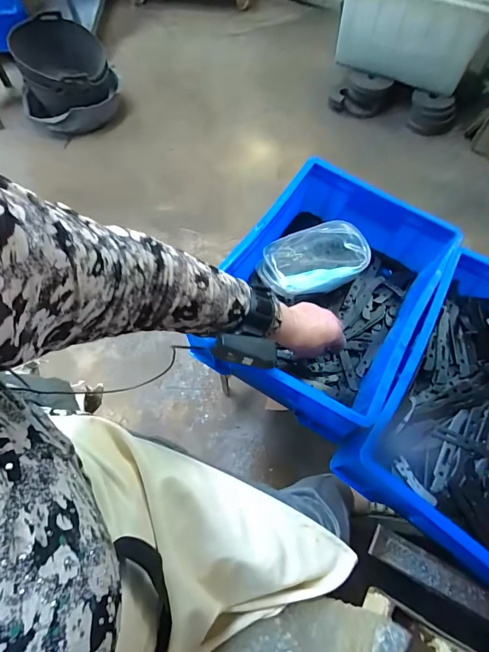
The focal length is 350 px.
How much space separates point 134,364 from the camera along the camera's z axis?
51.99 inches

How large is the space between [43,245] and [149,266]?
0.112 metres

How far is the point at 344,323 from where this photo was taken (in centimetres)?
62.4

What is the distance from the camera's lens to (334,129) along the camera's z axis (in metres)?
2.045

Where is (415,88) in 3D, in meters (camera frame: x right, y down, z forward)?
(0.932, -1.293, 1.925)

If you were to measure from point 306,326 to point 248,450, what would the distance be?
83.6cm

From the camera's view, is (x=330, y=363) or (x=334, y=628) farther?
(x=330, y=363)

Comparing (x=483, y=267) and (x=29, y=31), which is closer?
(x=483, y=267)

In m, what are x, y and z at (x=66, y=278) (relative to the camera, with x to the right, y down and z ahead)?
(-0.100, -0.027, 0.199)

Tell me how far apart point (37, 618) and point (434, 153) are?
2296mm

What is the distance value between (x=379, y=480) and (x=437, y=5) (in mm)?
2151

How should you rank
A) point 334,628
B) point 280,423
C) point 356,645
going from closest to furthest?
point 356,645 < point 334,628 < point 280,423

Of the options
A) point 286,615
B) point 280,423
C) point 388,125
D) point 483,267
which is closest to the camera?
point 286,615

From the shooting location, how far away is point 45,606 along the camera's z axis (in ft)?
0.464

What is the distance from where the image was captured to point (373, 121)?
6.479 feet

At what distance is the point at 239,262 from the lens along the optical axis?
56.5 centimetres

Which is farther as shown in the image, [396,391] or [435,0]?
[435,0]

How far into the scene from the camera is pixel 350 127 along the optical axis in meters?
2.013

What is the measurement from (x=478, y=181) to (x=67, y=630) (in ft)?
7.276

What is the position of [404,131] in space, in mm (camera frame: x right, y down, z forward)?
(871, -1057, 1918)

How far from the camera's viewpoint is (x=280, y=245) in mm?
621

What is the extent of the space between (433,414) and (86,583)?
50.3 cm

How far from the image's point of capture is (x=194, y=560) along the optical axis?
0.401 m
